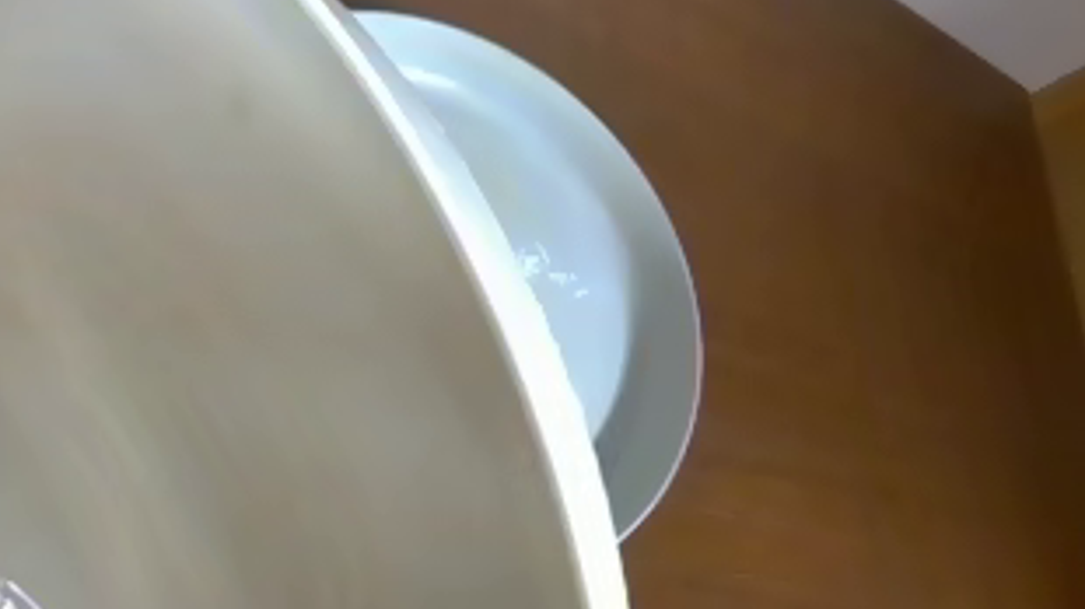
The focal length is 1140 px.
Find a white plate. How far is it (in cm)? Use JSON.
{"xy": [572, 201], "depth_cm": 41.9}
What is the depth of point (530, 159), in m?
0.414
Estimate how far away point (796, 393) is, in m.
0.507
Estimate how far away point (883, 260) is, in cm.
59.8
